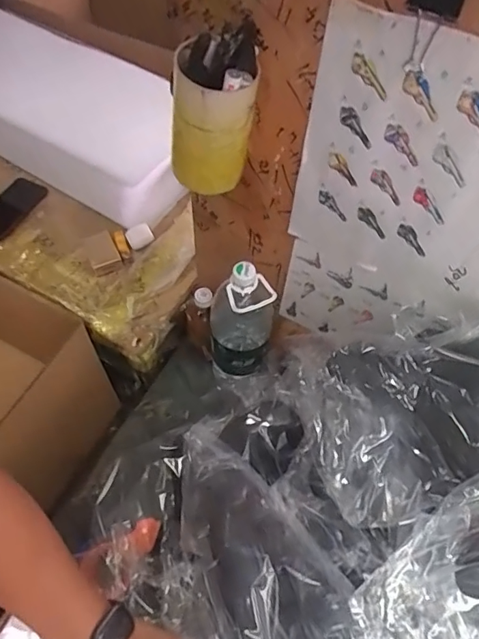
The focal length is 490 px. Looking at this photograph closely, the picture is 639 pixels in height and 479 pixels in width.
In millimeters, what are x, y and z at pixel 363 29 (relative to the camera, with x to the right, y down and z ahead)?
(103, -241, 406)

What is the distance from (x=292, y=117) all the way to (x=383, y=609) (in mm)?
479

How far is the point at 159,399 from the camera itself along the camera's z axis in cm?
92.2

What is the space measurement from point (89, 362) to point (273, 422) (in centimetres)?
33.2

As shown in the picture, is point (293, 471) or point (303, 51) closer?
point (303, 51)

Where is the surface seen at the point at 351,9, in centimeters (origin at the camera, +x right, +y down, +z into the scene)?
(9.2, -25.5, 40.3)

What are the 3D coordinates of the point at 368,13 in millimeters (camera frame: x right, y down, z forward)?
(104, -247, 396)

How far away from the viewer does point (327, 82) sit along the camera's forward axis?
459mm

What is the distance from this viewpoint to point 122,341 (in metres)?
0.895

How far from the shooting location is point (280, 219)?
2.122ft

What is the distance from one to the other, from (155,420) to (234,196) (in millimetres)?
456

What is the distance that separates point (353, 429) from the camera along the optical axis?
57.1cm

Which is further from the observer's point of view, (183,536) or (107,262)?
(107,262)

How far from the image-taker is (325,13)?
422 mm

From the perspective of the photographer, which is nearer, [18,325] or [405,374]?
[405,374]

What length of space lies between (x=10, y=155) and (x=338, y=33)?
2.862ft

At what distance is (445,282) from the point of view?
0.581m

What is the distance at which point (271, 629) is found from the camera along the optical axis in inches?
18.23

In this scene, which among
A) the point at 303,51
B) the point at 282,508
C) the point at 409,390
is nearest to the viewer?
the point at 303,51

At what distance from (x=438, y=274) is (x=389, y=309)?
0.106 metres

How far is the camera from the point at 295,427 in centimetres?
61.0

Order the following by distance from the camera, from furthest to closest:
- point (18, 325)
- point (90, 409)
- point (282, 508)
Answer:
point (18, 325) > point (90, 409) > point (282, 508)

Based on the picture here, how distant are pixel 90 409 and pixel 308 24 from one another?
2.230 ft
